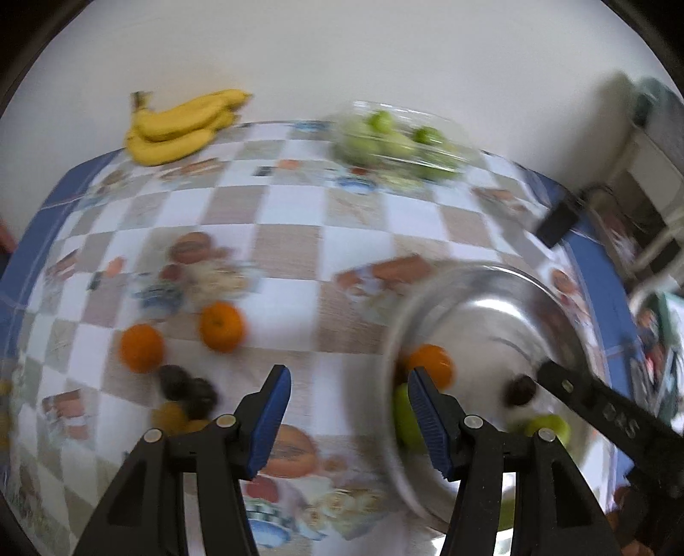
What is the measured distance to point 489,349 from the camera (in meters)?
0.208

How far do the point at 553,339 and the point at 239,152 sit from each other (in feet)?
1.498

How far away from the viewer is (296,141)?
328mm

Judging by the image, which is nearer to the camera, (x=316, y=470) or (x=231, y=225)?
(x=316, y=470)

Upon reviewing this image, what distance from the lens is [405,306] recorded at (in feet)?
0.602

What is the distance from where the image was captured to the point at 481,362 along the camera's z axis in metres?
0.202

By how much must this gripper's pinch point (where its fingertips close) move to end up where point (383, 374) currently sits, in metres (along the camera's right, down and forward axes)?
(0.024, 0.011, 0.029)

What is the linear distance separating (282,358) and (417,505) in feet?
0.461

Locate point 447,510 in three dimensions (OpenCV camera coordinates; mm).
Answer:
(70, 145, 129)

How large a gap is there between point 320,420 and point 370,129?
0.345 metres

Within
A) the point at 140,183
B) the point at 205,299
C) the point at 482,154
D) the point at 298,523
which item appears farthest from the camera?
the point at 482,154

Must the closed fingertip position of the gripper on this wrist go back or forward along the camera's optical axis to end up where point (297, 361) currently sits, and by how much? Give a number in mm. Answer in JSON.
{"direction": "forward", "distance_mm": 59}

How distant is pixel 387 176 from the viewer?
302 mm

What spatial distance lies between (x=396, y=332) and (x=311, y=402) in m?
0.078

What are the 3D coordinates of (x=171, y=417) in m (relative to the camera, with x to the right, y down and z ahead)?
(-0.121, 0.080, 0.139)

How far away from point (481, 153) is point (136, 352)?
55.8 cm

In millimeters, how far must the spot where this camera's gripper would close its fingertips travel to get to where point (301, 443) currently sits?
78

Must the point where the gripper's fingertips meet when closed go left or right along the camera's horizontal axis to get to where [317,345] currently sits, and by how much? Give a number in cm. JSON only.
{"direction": "left", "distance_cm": 2.1}

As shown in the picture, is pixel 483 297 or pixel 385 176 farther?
pixel 385 176

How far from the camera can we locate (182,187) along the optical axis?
0.866 feet

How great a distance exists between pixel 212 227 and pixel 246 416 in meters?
0.225

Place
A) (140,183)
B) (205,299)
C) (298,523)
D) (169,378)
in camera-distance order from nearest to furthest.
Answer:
(298,523) < (169,378) < (205,299) < (140,183)

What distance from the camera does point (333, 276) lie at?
0.225m

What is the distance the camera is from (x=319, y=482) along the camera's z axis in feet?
0.489

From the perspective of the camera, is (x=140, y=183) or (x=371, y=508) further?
(x=140, y=183)

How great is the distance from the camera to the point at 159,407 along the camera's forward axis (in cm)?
15.6

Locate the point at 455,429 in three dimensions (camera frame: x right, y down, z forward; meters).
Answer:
(0.035, 0.041, 0.072)
